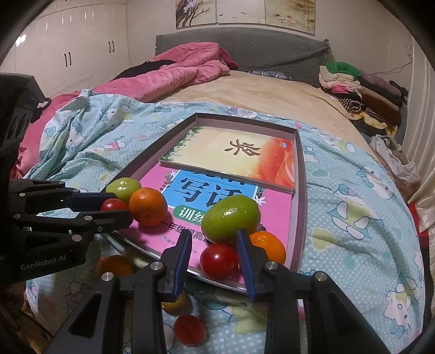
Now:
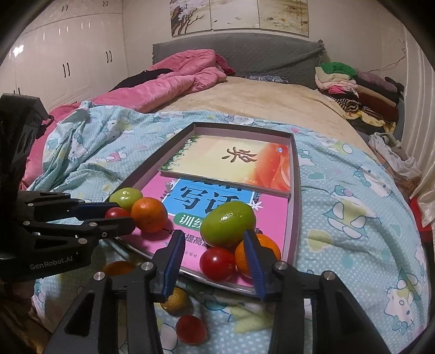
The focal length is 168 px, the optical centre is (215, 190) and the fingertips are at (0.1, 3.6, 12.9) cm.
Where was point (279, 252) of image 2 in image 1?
[284, 250]
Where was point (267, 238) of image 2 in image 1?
[271, 235]
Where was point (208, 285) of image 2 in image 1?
[209, 284]
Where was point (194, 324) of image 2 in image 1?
[193, 324]
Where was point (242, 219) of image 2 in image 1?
[245, 215]
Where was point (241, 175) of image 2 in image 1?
[244, 169]
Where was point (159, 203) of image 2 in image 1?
[159, 195]
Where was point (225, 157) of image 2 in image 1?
[228, 149]
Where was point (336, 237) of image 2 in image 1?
[340, 236]
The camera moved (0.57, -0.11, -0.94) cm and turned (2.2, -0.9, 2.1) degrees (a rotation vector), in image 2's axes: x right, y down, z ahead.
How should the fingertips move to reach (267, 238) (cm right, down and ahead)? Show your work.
Match in image 1: (271, 235)
Lens distortion: too large to triangulate
Depth ≈ 13.1 cm
Right of the camera ≈ 4.3 cm
Down from the camera ≈ 3.9 cm
Offset = (right, down, depth) - fingertips = (4.3, 3.9, 13.1) - (0.1, 3.6, 12.9) = (4.2, 0.3, 0.2) cm
Is that point where the fingertips would close? maybe
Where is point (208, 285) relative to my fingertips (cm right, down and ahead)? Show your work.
Match in image 1: (209, 284)
Lens distortion: too large to triangulate
Depth ≈ 12.4 cm
Right of the camera ≈ -0.6 cm
Down from the camera ≈ 7.9 cm
Offset = (right, down, depth) - fingertips = (-0.6, 7.9, 12.4) - (0.1, 3.6, 12.9) = (-0.7, 4.3, -0.5) cm
Is that point where the fingertips would close? no
